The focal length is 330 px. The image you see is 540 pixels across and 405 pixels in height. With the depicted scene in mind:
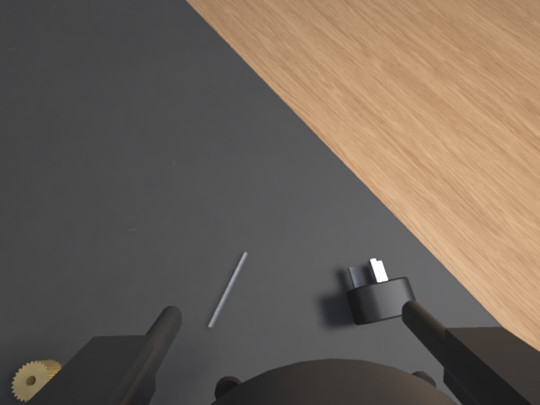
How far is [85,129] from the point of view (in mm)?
327

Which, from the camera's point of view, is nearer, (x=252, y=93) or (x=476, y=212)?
(x=252, y=93)

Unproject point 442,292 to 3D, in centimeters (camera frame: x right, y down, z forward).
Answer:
(14.7, 7.7, 28.2)

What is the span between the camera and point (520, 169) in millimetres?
1187

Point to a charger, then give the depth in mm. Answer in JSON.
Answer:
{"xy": [377, 295], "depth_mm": 238}

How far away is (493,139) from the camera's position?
1.233 metres

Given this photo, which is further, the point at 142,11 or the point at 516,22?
the point at 516,22

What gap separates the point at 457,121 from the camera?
1255mm

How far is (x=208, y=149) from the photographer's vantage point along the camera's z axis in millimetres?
325

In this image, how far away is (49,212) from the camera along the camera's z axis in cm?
29.3

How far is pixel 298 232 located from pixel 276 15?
140.7 centimetres

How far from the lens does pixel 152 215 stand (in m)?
0.296

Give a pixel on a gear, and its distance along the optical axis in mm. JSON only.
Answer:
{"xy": [34, 378], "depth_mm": 235}

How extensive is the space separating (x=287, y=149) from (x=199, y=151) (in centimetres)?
8.7

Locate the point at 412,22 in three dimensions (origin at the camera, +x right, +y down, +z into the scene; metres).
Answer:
(0.624, -0.792, 1.452)

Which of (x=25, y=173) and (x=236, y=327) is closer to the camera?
(x=236, y=327)

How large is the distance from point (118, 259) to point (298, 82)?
3.818 feet

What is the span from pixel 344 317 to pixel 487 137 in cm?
126.6

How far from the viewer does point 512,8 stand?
4.975 ft
